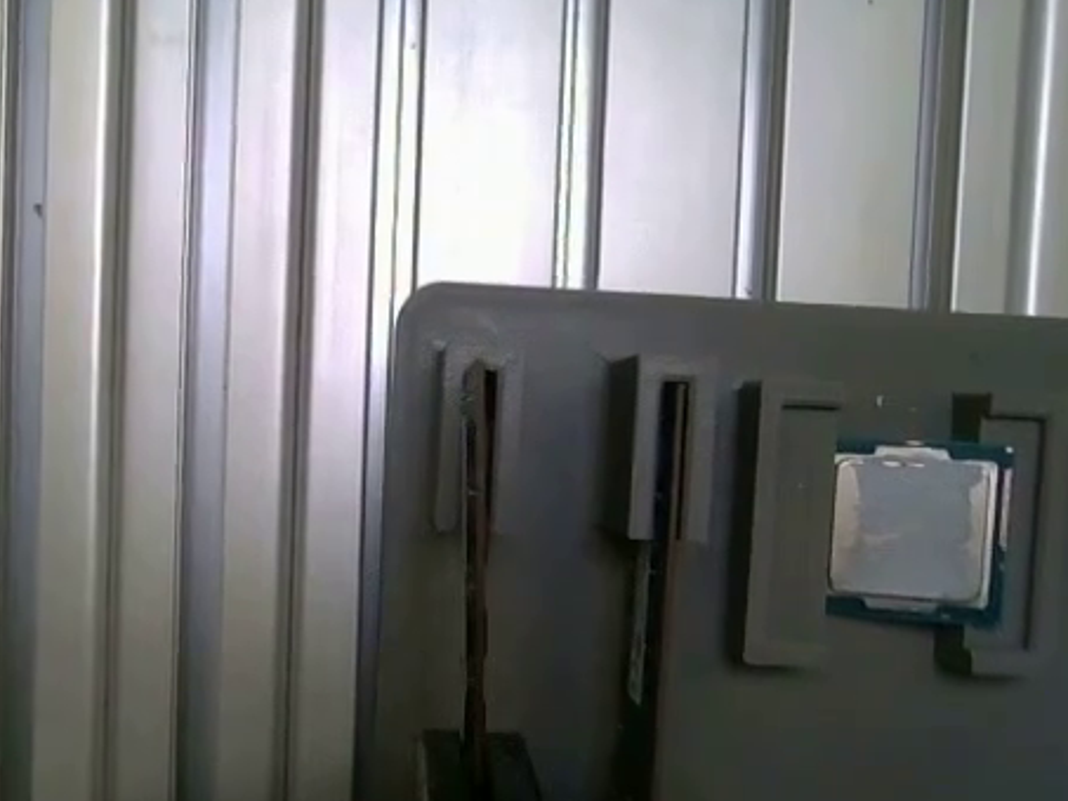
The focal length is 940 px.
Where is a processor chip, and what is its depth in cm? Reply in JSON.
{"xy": [918, 510], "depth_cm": 18.6}
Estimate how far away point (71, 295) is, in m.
0.20
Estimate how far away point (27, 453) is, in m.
0.20
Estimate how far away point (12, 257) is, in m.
0.20
